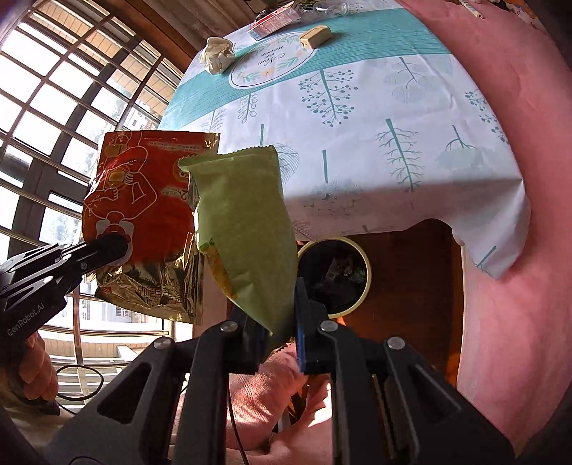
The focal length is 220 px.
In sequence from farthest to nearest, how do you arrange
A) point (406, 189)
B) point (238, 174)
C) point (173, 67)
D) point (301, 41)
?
point (173, 67) → point (301, 41) → point (406, 189) → point (238, 174)

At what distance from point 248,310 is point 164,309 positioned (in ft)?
0.376

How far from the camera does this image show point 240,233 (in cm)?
8.3

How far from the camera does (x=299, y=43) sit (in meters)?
0.320

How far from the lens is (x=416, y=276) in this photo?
0.680 metres

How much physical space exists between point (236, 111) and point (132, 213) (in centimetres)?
25.1

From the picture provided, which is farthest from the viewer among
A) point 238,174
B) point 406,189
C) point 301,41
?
point 301,41

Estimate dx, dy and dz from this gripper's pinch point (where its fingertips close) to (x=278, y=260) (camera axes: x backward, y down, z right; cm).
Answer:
(3.7, -2.2, -0.2)

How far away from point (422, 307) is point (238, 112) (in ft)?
2.683

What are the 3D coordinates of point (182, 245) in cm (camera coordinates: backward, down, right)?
(-17.0, 1.7, -8.1)

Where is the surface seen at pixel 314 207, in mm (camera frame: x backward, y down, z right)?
(-226, -18, 36)

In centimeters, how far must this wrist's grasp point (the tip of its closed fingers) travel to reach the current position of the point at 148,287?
10.9

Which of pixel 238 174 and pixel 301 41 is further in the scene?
pixel 301 41

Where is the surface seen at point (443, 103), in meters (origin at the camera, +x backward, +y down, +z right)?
(-0.173, -0.141, 0.190)

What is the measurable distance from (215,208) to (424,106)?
0.251m

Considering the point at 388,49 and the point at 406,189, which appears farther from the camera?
the point at 388,49

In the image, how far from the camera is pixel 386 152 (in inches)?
7.59

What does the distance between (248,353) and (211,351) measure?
1.4cm

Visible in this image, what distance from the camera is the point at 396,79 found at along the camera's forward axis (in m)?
0.209

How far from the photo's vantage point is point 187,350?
0.068 metres

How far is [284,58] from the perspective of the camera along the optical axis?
321mm

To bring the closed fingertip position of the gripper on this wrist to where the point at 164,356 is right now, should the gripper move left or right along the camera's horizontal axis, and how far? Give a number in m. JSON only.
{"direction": "left", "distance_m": 0.041}

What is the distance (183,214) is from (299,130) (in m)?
0.168

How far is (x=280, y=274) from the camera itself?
92 millimetres

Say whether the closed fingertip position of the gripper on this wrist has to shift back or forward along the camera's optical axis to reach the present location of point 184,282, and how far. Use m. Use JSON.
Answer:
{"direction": "forward", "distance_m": 0.036}

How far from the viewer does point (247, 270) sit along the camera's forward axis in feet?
0.268

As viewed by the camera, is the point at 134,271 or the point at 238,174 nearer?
the point at 238,174
